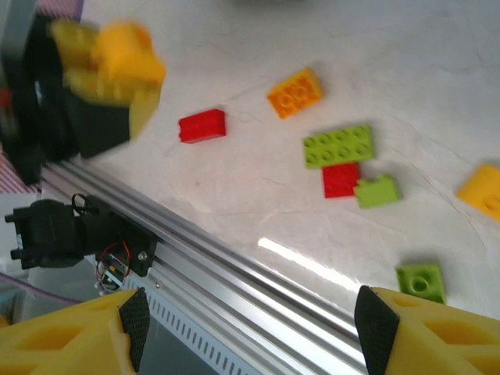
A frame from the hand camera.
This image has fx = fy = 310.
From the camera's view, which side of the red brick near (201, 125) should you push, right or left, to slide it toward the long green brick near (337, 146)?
Left
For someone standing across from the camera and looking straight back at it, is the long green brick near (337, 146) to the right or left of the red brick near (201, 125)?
Left
